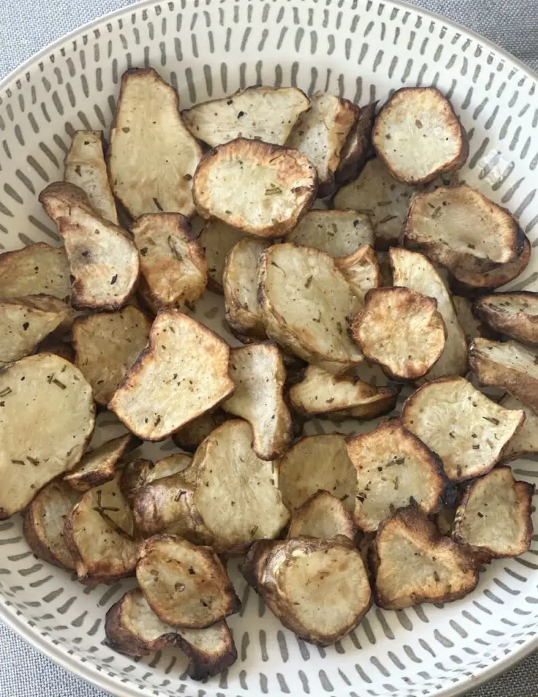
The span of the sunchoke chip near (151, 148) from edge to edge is 0.033m.
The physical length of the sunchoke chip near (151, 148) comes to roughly 0.053m.
